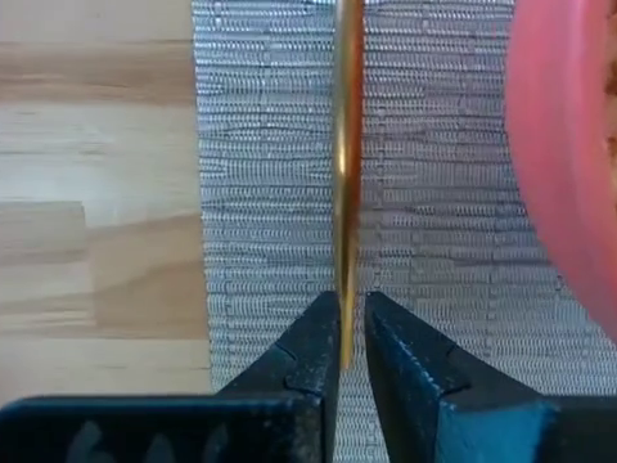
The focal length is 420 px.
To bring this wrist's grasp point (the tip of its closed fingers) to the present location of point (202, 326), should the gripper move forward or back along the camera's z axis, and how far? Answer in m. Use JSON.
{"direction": "forward", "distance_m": 0.020}

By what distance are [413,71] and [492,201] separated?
1.69 inches

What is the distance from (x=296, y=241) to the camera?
123 millimetres

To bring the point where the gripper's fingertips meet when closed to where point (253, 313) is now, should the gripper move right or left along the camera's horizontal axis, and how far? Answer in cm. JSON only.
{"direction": "left", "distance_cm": 2.8}

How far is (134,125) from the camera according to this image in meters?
0.117

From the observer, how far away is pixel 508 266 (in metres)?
0.122

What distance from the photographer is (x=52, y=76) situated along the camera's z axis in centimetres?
11.5

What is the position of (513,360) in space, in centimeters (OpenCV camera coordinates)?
(6.4, 4.0, 12.8)

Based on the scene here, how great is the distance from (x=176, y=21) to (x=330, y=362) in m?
0.097

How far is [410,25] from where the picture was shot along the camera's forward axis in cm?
11.0

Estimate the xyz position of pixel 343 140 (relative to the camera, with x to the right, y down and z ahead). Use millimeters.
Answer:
(10, -25, 113)

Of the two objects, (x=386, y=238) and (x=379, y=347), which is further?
(x=386, y=238)

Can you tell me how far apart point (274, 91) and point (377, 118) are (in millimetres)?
29

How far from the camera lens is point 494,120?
0.374ft

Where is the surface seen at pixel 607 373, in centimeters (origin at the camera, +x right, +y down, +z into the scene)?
(9.5, 4.5, 12.9)

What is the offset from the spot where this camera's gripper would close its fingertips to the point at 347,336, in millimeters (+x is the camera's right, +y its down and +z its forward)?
(0, 12, 17)

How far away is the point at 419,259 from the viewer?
0.404ft

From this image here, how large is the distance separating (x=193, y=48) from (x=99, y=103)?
31mm

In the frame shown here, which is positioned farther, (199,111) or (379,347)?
(199,111)

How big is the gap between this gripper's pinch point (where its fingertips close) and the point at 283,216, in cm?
3.3

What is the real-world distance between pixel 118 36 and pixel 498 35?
0.333 ft

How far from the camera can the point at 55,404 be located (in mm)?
35

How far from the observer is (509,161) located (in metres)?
0.116

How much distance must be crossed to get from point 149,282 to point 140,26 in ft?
0.236
